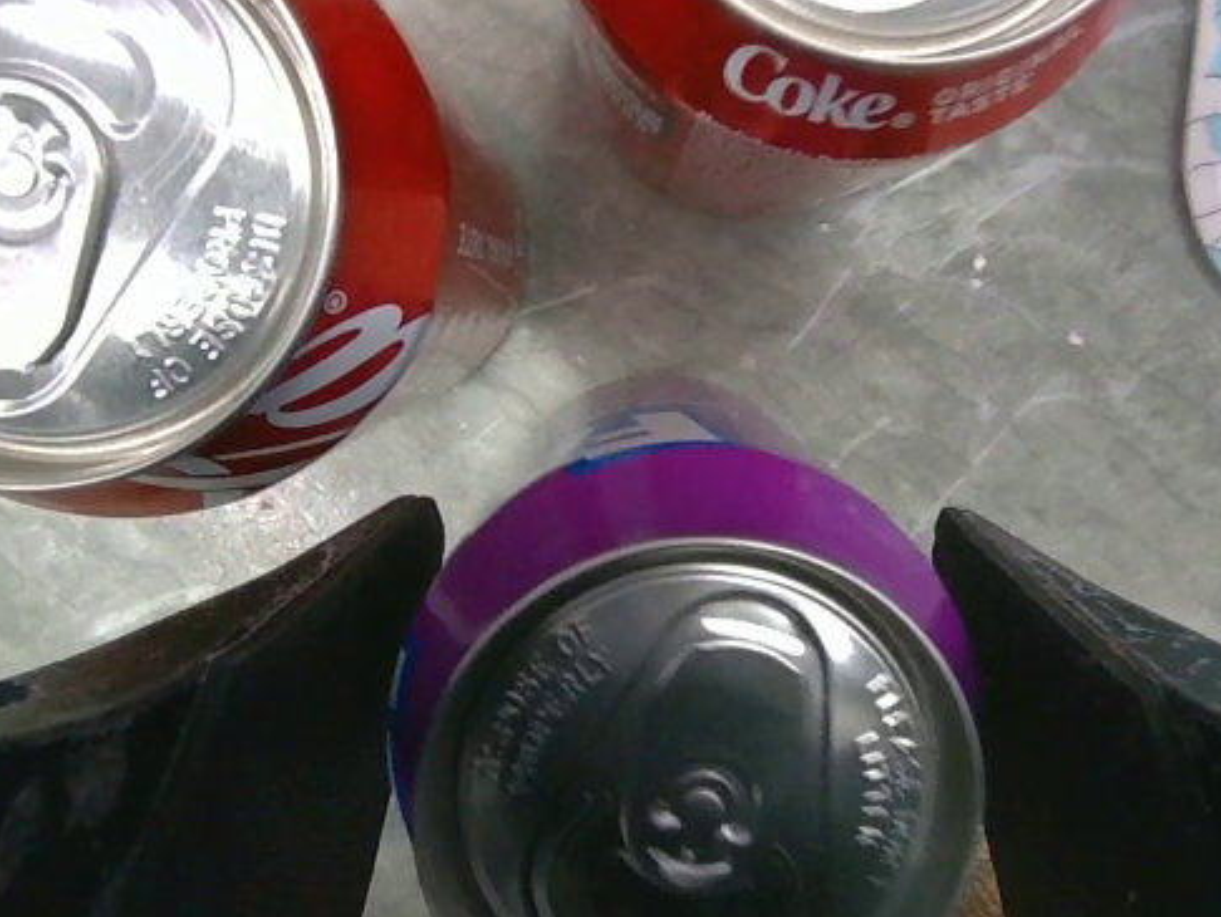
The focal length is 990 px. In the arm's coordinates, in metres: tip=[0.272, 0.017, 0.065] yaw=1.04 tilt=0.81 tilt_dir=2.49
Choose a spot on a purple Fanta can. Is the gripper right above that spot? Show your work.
Purple Fanta can: pixel (689, 765)
Where the gripper would land: (704, 530)
Gap right in the image ≈ -0.008 m
Gap up in the image ≈ -0.010 m
Image right, in the arm's axes = (cos(yaw), sin(yaw)) = (cos(1.04), sin(1.04)) = (0.506, 0.862)
Image up, in the arm's axes = (-sin(yaw), cos(yaw)) = (-0.862, 0.506)
Move = gap right × image right + gap up × image up = -0.008 × (0.506, 0.862) + (-0.010) × (-0.862, 0.506) = (0.005, -0.012) m
New position = tip + move = (0.272, 0.017) + (0.005, -0.012) = (0.277, 0.005) m
Distance to move = √(0.005² + (-0.012)²) = 0.013 m
Lined up (within 0.02 m)? 0.013 < 0.02, so yes
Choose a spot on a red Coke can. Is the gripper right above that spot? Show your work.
Red Coke can: pixel (192, 212)
Where the gripper would land: (704, 530)
Gap right in the image ≈ -0.050 m
Gap up in the image ≈ 0.040 m
Image right, in the arm's axes = (cos(yaw), sin(yaw)) = (cos(1.04), sin(1.04)) = (0.506, 0.862)
Image up, in the arm's axes = (-sin(yaw), cos(yaw)) = (-0.862, 0.506)
Move = gap right × image right + gap up × image up = -0.050 × (0.506, 0.862) + 0.040 × (-0.862, 0.506) = (-0.060, -0.023) m
New position = tip + move = (0.272, 0.017) + (-0.060, -0.023) = (0.212, -0.006) m
Distance to move = √((-0.060)² + (-0.023)²) = 0.064 m
Lined up (within 0.02 m)? 0.064 ≥ 0.02, so no
